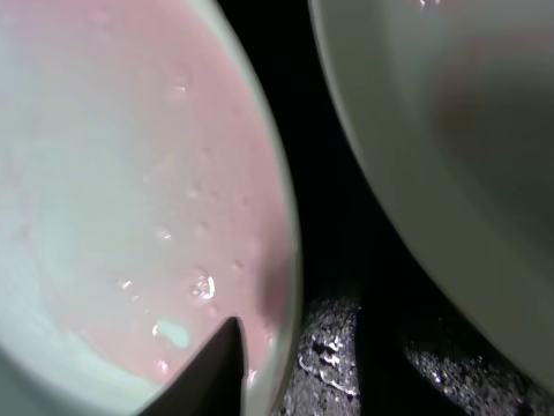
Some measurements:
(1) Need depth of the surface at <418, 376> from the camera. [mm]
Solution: The depth is 62mm.
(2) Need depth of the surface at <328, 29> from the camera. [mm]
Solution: Roughly 68mm from the viewpoint.
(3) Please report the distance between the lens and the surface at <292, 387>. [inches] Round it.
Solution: It's roughly 4in from the lens.
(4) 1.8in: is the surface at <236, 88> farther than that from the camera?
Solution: Yes
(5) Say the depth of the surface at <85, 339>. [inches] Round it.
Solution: That's 5in.
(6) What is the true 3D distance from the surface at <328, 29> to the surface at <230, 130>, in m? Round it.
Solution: Best guess: 0.03m.
